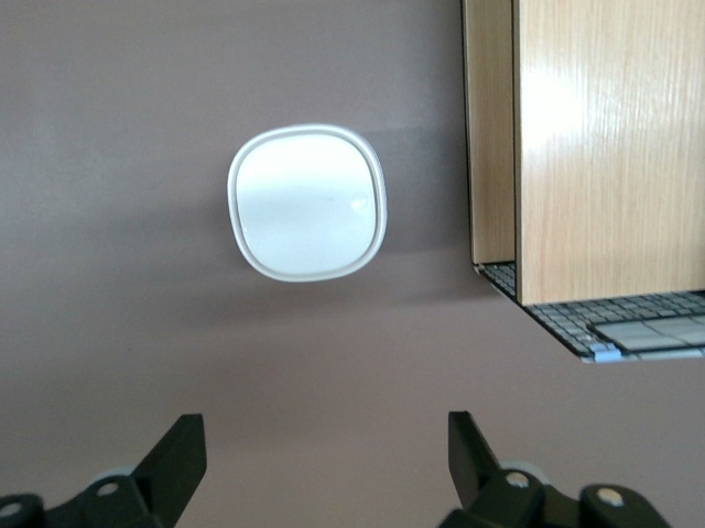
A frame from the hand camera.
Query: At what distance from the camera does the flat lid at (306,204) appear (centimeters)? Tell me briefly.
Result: 35.7 cm from the camera.
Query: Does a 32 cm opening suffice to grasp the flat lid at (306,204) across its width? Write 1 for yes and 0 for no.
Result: 1
